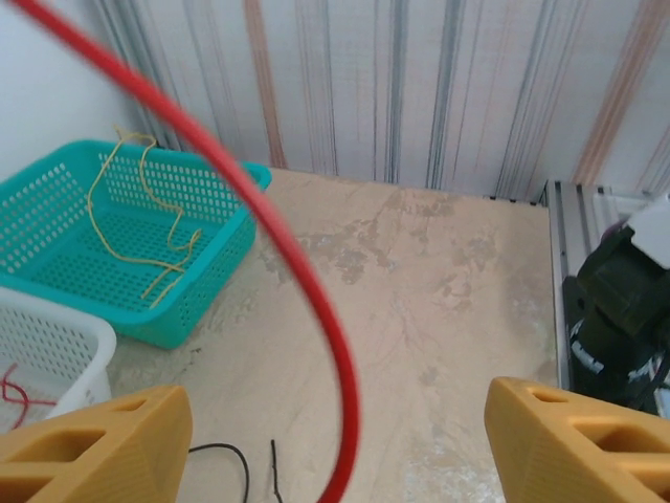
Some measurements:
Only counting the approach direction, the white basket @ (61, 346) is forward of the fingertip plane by 23.9 centimeters.
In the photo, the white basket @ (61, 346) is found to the left of the gripper.
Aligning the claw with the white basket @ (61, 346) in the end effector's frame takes 26.4 centimeters left and 18.5 centimeters down.
